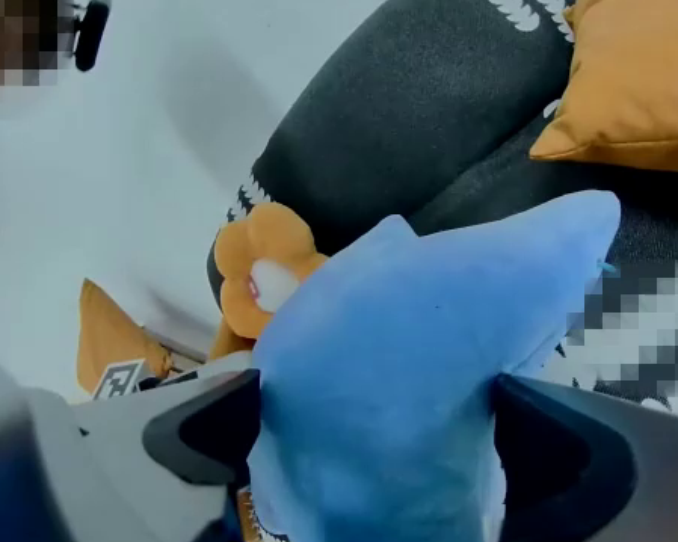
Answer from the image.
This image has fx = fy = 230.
depth to the spot at pixel (488, 79) (cm) = 21.6
farther from viewpoint the spot at pixel (447, 195) vs the spot at pixel (263, 296) = spot at pixel (263, 296)
est. distance the spot at pixel (234, 317) to the spot at pixel (488, 79) (cm) = 60.5
the spot at pixel (257, 329) depth (from camera) (cm) = 45.9
real distance the spot at pixel (257, 329) to the spot at pixel (263, 296) (cm) = 7.5
the spot at pixel (275, 298) z distance from camera (cm) = 42.8
front-most of the spot at pixel (299, 106), the spot at pixel (234, 317) = spot at pixel (299, 106)
d(the spot at pixel (275, 298), the spot at pixel (447, 195)) (cm) = 35.2
